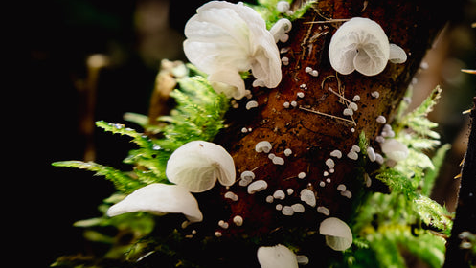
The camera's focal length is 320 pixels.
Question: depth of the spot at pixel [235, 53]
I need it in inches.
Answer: 2.3 in

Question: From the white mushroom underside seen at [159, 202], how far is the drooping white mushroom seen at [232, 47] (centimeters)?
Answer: 2.9 cm

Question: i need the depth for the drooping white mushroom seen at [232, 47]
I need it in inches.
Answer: 2.2 in

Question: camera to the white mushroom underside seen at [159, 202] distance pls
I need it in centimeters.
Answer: 5.1 cm

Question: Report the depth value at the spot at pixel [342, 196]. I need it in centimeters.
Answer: 6.2 cm

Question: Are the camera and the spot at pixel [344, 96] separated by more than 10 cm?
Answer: nope

